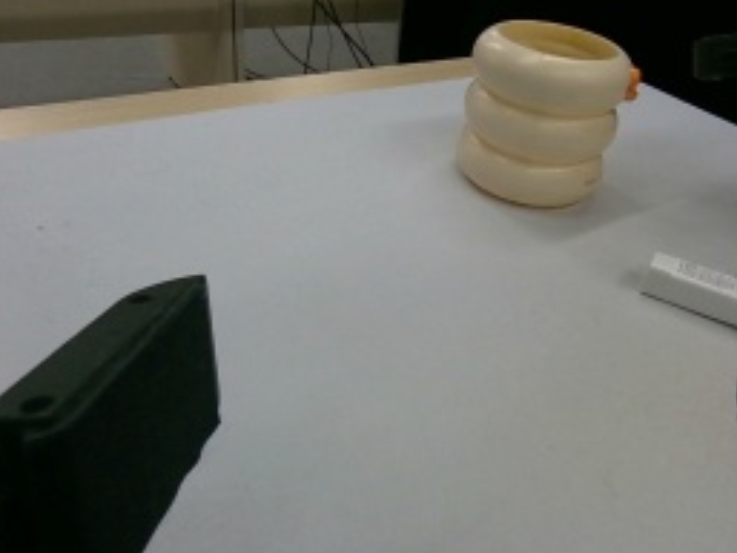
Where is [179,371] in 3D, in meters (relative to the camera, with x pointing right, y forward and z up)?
(-0.024, 0.084, -0.012)

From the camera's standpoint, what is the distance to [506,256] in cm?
36.0

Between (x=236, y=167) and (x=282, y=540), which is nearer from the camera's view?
(x=282, y=540)

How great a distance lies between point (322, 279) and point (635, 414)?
0.545 feet

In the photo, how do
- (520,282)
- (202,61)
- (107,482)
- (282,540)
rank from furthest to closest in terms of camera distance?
(202,61)
(520,282)
(282,540)
(107,482)

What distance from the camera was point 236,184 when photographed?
1.307ft

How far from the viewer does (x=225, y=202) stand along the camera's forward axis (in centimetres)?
38.1

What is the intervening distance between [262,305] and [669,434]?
0.197m

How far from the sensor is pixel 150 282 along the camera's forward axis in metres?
0.317

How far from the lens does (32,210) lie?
1.171 ft

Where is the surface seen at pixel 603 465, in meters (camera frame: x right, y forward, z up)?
(0.096, 0.247, -0.077)

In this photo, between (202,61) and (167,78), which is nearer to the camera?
(202,61)

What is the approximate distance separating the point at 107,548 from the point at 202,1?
6.027ft

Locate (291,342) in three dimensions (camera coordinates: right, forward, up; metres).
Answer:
(-0.035, 0.291, -0.030)

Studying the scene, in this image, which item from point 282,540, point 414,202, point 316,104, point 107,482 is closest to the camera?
point 107,482

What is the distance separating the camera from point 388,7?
1936 mm

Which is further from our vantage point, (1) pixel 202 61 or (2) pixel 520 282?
(1) pixel 202 61

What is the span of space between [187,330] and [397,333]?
0.218m

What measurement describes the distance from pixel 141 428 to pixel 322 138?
404 millimetres

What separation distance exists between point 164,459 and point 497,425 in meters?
0.199

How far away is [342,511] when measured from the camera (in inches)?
8.83

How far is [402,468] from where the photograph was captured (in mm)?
240

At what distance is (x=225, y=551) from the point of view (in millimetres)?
210
